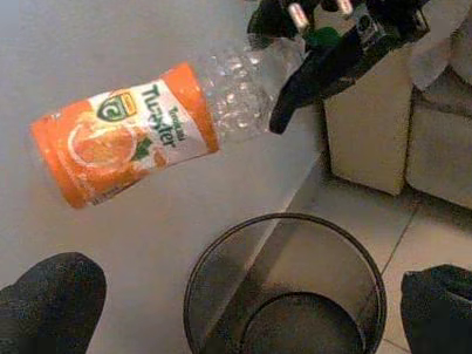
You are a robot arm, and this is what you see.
[request] How long is the bottle at <105, 141>? Write numbers in words.
[reply] fifteen centimetres
[request] Judging by the image, how wide do you think the bottle at <105, 141> is? Write numbers in words.
[reply] five centimetres
[request] How far back from the lens is the bottle at <105, 141>? Write numbers in words.
[reply] twenty-six centimetres
